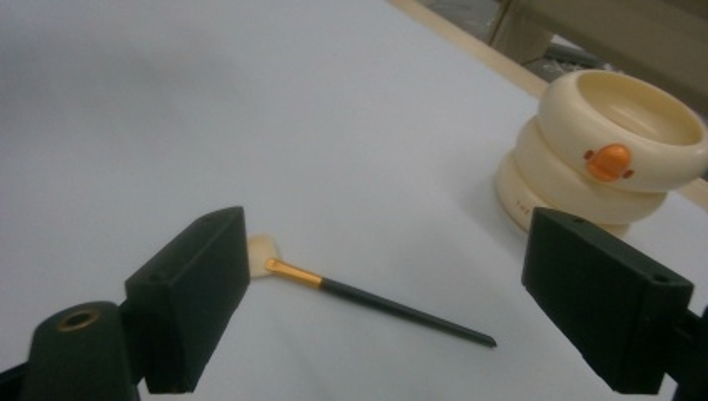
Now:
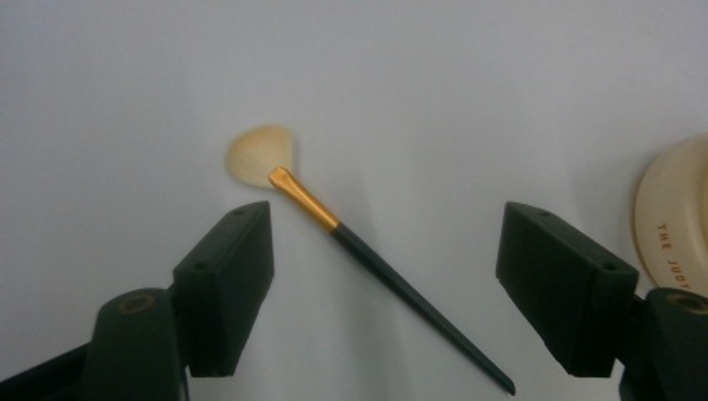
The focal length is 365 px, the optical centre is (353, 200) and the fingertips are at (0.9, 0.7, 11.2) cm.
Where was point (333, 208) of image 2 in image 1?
[316, 272]
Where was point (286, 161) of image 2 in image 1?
[272, 254]
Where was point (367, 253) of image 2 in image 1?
[351, 291]
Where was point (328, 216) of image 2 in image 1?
[313, 276]
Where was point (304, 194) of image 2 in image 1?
[292, 268]
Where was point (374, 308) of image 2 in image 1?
[367, 326]
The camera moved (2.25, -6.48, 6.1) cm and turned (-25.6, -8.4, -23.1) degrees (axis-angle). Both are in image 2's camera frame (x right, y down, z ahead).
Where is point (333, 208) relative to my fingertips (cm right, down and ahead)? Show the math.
Match in image 1: (316, 272)
Lens distortion: small
Corrected for the turn = (316, 272) rotated by (25.6, 8.4, 23.1) degrees = (377, 100)
Shift in y = 100 - 208 = -108 px
Pixels from centre = 100 - 200 = -100 px
Depth = (focal length * move down - pixels from centre * move ahead) / shift = (365 * (-6.48) - (-100) * 6.1) / (-108) = (-2365.2 - (-610)) / (-108) = -1755.2 / (-108) = 16.3 cm
Right of the camera = (x - centre x) * depth / focal length = (333 - 353) * 16.3 / 365 = -0.9 cm
Down from the camera = (y - centre y) * depth / focal length = (208 - 200) * 16.3 / 365 = 0.4 cm
From the fingertips = (right, down, depth) - fingertips = (-0.9, 0.4, 16.3) - (0.9, 0.7, 11.2) = (-1.8, -0.3, 5.1) cm
Between the fingers? no
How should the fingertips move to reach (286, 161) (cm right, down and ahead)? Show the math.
Match in image 1: (272, 254)
Lens distortion: small
Corrected for the turn = (272, 254) rotated by (25.6, 8.4, 23.1) degrees = (342, 65)
Shift in y = 65 - 161 = -96 px
Pixels from centre = 65 - 200 = -135 px
Depth = (focal length * move down - pixels from centre * move ahead) / shift = (365 * (-6.48) - (-135) * 6.1) / (-96) = (-2365.2 - (-823.5)) / (-96) = -1541.7 / (-96) = 16.1 cm
Right of the camera = (x - centre x) * depth / focal length = (286 - 353) * 16.1 / 365 = -3.0 cm
Down from the camera = (y - centre y) * depth / focal length = (161 - 200) * 16.1 / 365 = -1.7 cm
From the fingertips = (right, down, depth) - fingertips = (-3.0, -1.7, 16.1) - (0.9, 0.7, 11.2) = (-3.9, -2.4, 4.9) cm
Between the fingers? no
